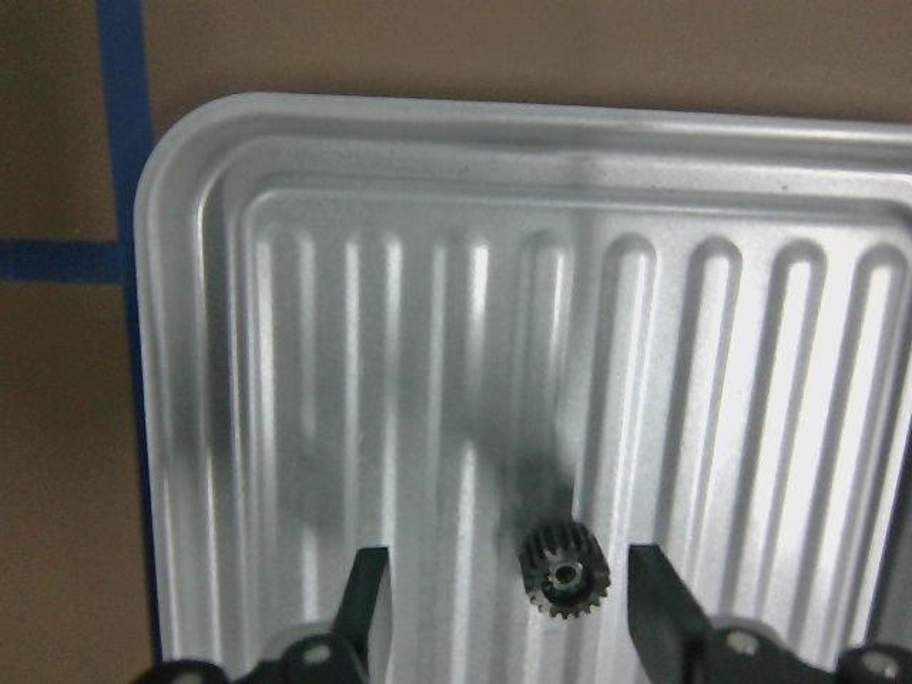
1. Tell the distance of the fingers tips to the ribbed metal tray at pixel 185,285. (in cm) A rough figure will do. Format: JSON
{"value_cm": 10}
